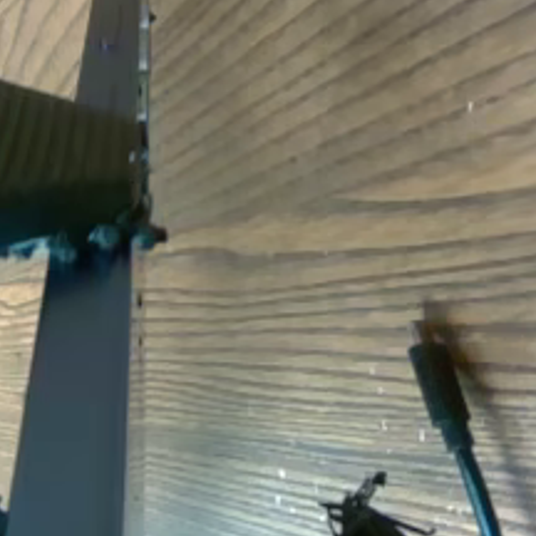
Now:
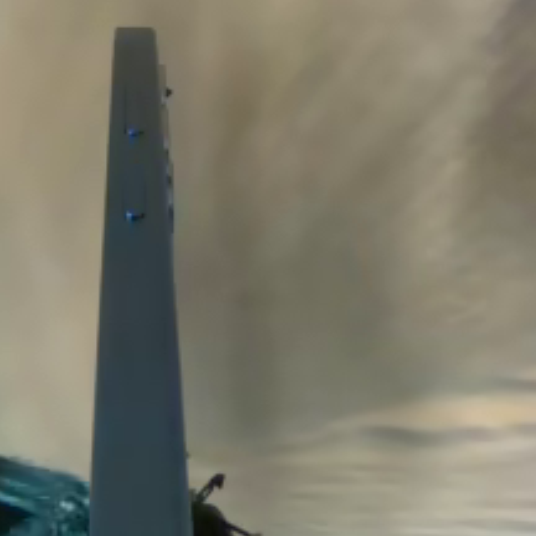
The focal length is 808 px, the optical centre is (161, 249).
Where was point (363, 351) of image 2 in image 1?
[204, 166]
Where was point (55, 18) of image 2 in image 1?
out of view
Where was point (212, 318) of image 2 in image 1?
hidden
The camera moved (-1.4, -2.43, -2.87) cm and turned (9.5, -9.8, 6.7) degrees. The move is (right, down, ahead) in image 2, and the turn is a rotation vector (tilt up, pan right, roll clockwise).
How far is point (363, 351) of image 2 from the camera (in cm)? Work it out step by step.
Same point in image 1: (204, 166)
Lens distortion: small
Corrected for the turn = (204, 166) rotated by (-9.5, 9.8, -6.7) degrees = (342, 287)
Parallax in y = 287 - 351 = -64 px
Pixels from centre = 287 - 249 = 38 px
Depth = (focal length * move down - pixels from centre * move ahead) / parallax = (808 * (-2.43) - 38 * (-2.87)) / (-64) = (-1963.44 - (-109.06)) / (-64) = -1854.38 / (-64) = 29.0 cm
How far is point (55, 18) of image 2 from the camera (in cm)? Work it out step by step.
Same point in image 1: out of view, so can't triangulate
Depth by eye: about 48.2 cm
